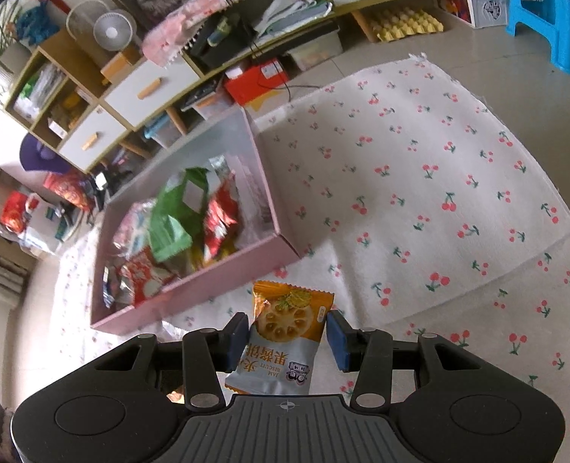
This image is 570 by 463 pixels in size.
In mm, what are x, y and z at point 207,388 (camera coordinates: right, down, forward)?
(-19, 38, 59)

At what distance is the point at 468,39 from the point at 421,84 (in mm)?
898

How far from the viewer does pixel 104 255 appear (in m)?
0.317

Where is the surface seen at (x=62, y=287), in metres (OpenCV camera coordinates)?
(-0.454, 0.105, 0.435)

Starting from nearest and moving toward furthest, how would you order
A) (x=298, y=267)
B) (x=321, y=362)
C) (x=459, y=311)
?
(x=459, y=311) < (x=321, y=362) < (x=298, y=267)

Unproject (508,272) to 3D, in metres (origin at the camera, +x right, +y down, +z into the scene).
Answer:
(0.154, 0.025, 0.149)

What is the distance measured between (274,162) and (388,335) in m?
0.247

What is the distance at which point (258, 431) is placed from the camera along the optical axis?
0.148 feet

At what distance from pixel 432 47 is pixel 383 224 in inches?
37.83

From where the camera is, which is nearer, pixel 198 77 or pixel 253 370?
pixel 253 370

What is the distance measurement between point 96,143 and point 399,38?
1.316 m

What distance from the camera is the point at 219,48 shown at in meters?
0.802

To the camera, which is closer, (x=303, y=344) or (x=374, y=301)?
(x=303, y=344)

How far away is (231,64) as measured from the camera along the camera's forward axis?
879mm

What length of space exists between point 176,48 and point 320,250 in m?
0.936

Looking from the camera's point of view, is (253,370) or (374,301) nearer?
(253,370)

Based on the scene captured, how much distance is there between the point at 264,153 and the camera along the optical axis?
0.303 metres

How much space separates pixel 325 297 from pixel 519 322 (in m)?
0.138

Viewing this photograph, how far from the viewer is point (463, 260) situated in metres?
0.171

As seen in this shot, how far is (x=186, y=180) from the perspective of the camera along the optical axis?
273 millimetres

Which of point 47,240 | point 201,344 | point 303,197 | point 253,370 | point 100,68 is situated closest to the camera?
point 201,344

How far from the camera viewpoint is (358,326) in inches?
7.29

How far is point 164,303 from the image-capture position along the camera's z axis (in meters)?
0.239
